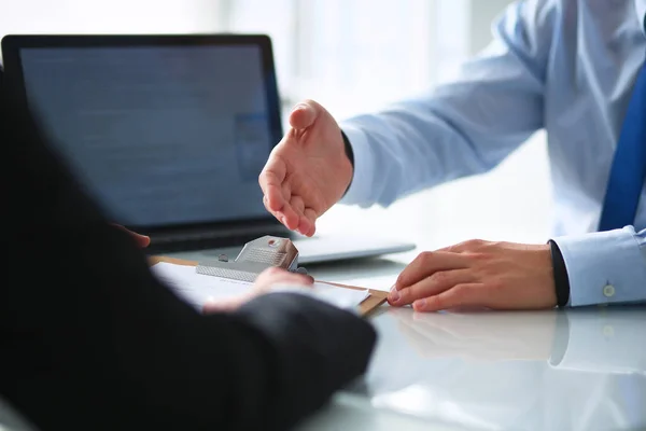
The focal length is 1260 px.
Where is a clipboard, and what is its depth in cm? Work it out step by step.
Location: (364, 305)
Edge pixels: (149, 258), (383, 303)
Size in pixels = √((383 − 149)² + (303 − 258)²) = 238 px
Real size ≈ 22.4 cm
Depth = focal length × real size / size in pixels = 1260 × 22.4 / 238 = 118.6 cm
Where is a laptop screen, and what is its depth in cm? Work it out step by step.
Location: (160, 125)
Edge pixels: (23, 84), (266, 155)
Size in pixels = √((266 − 23)² + (155 − 84)²) = 253 px
Real size ≈ 30.7 cm
Depth = focal length × real size / size in pixels = 1260 × 30.7 / 253 = 152.9 cm
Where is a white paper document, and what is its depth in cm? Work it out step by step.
Location: (234, 288)
Edge pixels: (152, 270), (363, 299)
Size in pixels = √((363 − 152)² + (299 − 270)²) = 213 px
Real size ≈ 19.9 cm
Depth = focal length × real size / size in pixels = 1260 × 19.9 / 213 = 117.7 cm
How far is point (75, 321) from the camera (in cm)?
80.9
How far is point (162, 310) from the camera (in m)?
0.83
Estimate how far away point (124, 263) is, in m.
0.82
